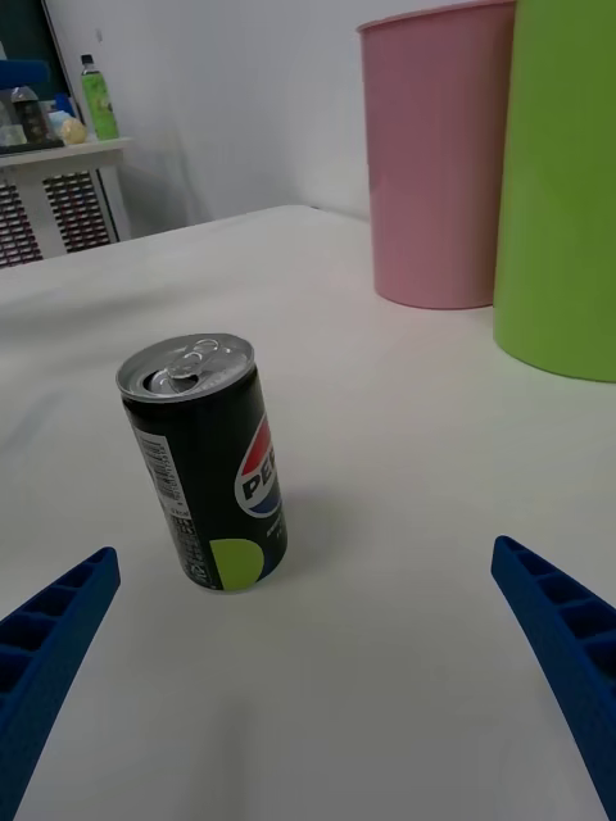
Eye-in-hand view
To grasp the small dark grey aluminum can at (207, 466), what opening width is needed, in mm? 50 millimetres.
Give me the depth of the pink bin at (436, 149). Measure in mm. 386 millimetres.
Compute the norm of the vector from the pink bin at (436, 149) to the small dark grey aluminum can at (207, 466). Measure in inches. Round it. 13 inches.
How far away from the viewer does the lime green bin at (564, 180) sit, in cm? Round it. 29 centimetres.
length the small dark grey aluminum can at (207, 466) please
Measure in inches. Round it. 5 inches.
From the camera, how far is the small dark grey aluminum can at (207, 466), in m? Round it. 0.19 metres.
